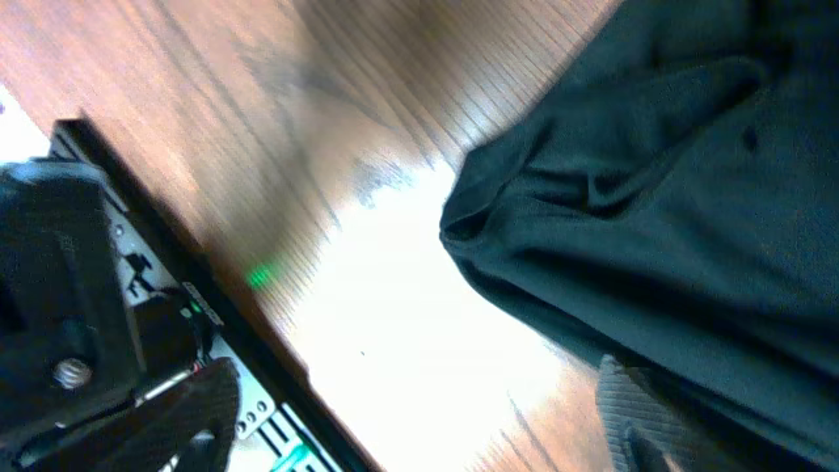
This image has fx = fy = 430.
Quick one: depth of the black fabric at (639,224)?
(a) 20 cm
(b) 10 cm
Answer: a
To get my fingers lined up with the black fabric at (639,224), which way and how far do I move sideways?
(a) left by 10 cm
(b) right by 10 cm
Answer: b
